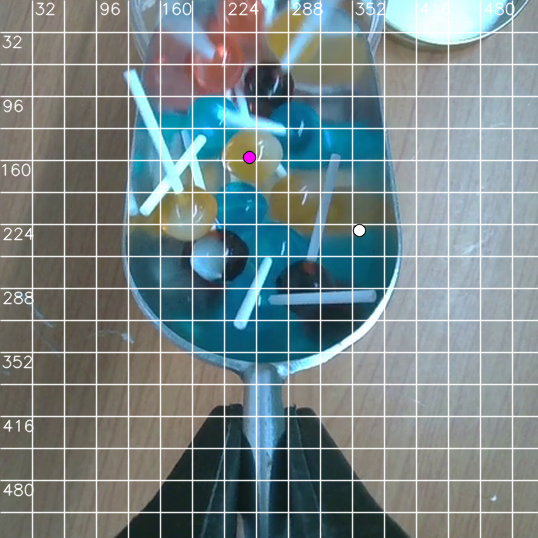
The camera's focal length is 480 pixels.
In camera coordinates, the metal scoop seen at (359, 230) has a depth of 107 millimeters.
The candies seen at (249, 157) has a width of 13 millimeters.
